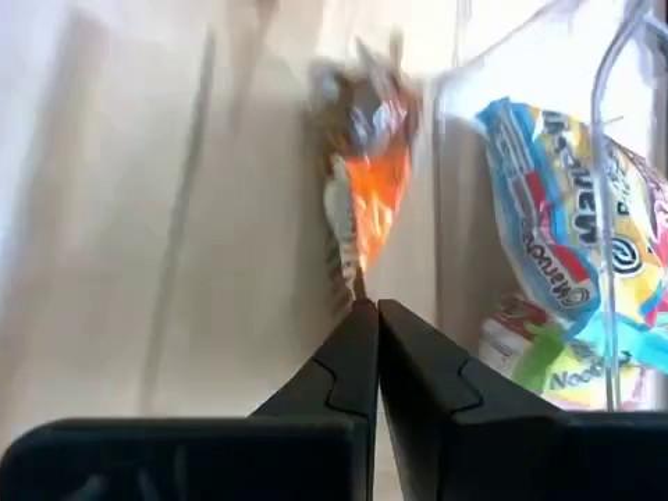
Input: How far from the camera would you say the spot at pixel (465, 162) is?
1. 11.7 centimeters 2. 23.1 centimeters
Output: 2
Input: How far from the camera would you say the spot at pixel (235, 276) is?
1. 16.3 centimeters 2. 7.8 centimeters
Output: 1
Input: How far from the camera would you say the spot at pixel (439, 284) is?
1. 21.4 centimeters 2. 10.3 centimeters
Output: 1
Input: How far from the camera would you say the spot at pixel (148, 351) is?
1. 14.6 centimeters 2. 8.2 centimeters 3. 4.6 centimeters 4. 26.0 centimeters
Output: 1
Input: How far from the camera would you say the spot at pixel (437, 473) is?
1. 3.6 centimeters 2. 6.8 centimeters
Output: 2
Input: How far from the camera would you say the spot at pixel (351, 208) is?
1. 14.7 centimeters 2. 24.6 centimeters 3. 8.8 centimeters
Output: 1
